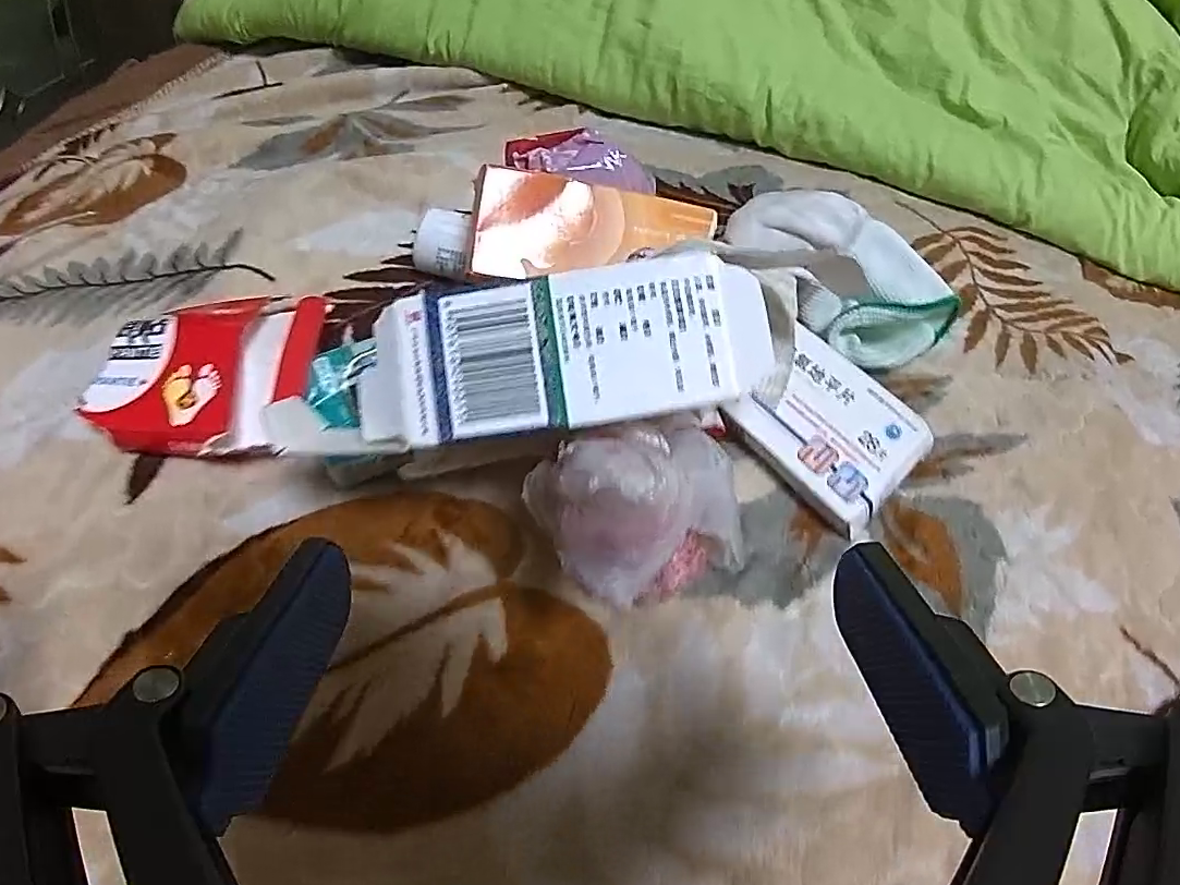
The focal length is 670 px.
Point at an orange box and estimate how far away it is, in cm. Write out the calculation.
Pixel: (539, 220)
Edges: (474, 219), (681, 240)
Apparent span = √((681 - 474)² + (240 - 219)²) = 208 px
Real span ≈ 8.5 cm
Depth = focal length × real span / apparent span = 670 × 8.5 / 208 = 27.4 cm
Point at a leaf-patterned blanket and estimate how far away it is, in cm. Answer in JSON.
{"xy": [534, 801], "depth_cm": 13.9}
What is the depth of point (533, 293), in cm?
14.9
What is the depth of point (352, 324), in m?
0.28
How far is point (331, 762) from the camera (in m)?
0.14
